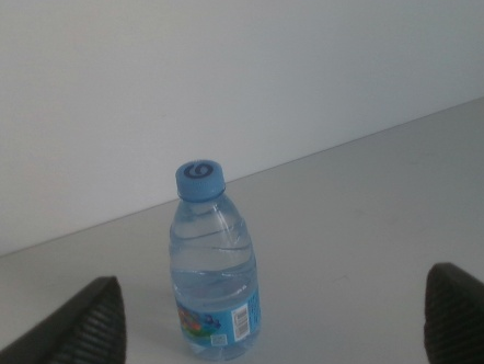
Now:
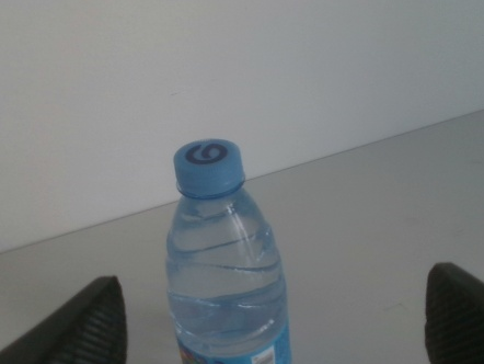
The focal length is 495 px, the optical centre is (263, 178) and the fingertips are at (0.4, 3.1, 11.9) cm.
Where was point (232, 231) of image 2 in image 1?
[217, 224]
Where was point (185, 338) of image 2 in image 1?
[183, 299]
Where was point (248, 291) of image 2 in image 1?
[228, 264]
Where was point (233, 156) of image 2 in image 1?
[217, 171]
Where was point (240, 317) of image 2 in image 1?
[222, 283]
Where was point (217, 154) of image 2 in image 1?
[206, 170]
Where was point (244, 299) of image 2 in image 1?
[226, 270]
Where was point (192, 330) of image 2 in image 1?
[188, 293]
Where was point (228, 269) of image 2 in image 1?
[214, 249]
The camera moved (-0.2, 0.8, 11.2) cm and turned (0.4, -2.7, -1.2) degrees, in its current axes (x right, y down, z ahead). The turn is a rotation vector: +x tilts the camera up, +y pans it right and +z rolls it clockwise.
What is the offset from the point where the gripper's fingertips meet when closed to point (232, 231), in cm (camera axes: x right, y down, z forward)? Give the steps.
Same point in image 1: (217, 224)
Lens distortion: small
Corrected for the turn = (217, 224) rotated by (-0.4, 2.7, 1.2) degrees = (239, 227)
Disparity in x = 239 - 232 = 7 px, too small to triangulate
Depth ~ 25.4 cm
Right of the camera = (x - centre x) * depth / focal length = (232 - 263) * 25.4 / 495 = -1.6 cm
Down from the camera = (y - centre y) * depth / focal length = (231 - 178) * 25.4 / 495 = 2.7 cm
From the fingertips = (right, down, depth) - fingertips = (-1.6, 2.7, 25.4) - (0.4, 3.1, 11.9) = (-2.0, -0.4, 13.5) cm
Between the fingers? no
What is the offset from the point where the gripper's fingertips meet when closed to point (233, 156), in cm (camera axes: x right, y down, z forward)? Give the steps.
Same point in image 1: (217, 171)
Lens distortion: small
Corrected for the turn = (217, 171) rotated by (-0.4, 2.7, 1.2) degrees = (241, 174)
Disparity in y = 174 - 156 = 18 px
Pixels from centre = 174 - 178 = -4 px
Depth = (focal length * move down - pixels from centre * move ahead) / disparity = (495 * 0.8 - (-4) * 11.2) / 18 = (396 - (-44.8)) / 18 = 440.8 / 18 = 24.5 cm
Right of the camera = (x - centre x) * depth / focal length = (233 - 263) * 24.5 / 495 = -1.5 cm
Down from the camera = (y - centre y) * depth / focal length = (156 - 178) * 24.5 / 495 = -1.1 cm
From the fingertips = (right, down, depth) - fingertips = (-1.5, -1.1, 24.5) - (0.4, 3.1, 11.9) = (-1.9, -4.2, 12.6) cm
Between the fingers? no
